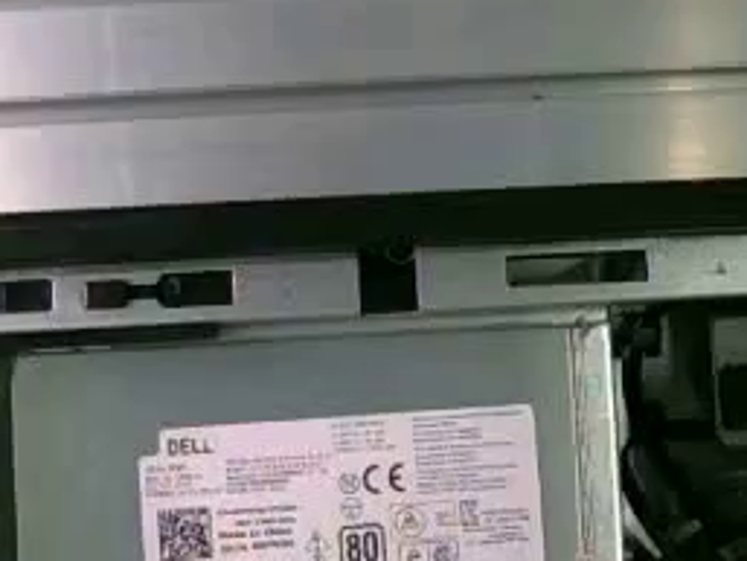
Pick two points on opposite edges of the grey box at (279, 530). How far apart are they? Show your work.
Actual size ~ 11.6 cm
Endpoints: (19, 546), (617, 510)
Size in the image = sqrt((617 - 19)**2 + (546 - 510)**2) = 599 px
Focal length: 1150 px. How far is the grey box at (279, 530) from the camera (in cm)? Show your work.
Distance = focal length * actual size / size in the image = 1150 * 11.6 / 599 = 22.3 cm
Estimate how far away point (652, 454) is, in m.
0.368
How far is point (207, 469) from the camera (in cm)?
22.3
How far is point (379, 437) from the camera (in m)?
0.224
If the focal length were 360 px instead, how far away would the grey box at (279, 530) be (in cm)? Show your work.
Distance = focal length * actual size / size in the image = 360 * 11.6 / 599 = 7.0 cm
